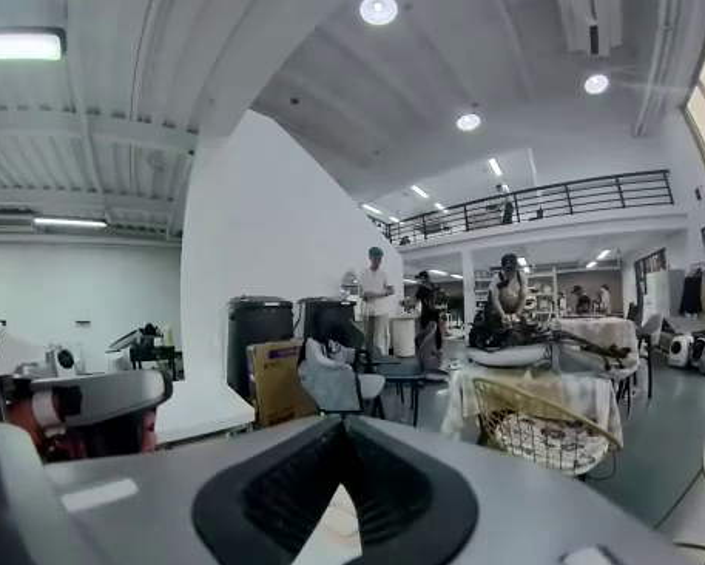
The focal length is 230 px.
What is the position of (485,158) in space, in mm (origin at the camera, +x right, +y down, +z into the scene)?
(3391, -3235, 5265)

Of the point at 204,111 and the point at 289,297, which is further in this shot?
the point at 289,297

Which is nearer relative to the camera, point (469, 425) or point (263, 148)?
point (469, 425)

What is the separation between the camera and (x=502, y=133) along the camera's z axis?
4767 millimetres

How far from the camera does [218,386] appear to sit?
1204 mm

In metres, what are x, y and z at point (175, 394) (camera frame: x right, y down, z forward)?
(-1.007, 0.617, 1.035)

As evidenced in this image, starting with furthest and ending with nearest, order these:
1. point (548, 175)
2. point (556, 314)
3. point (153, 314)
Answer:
point (548, 175), point (556, 314), point (153, 314)

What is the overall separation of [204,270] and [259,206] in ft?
4.21

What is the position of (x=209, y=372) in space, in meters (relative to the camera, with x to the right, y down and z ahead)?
(-1.029, 0.633, 1.432)

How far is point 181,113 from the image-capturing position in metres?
1.49

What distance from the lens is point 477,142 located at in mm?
5212

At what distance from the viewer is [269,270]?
100.58 inches

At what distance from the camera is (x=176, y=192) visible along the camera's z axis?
2473mm

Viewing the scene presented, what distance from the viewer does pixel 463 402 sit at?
90.8 centimetres

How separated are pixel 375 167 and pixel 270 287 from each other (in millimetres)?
5988

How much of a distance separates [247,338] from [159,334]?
5.431ft

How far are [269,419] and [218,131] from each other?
7.609ft

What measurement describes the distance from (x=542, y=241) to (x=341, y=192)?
446.7 cm

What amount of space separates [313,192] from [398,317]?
8.363 feet

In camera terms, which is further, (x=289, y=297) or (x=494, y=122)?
(x=494, y=122)

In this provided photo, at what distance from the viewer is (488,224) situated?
5.55 m

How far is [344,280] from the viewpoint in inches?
141.29

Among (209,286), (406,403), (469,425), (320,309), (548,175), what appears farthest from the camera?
(548,175)
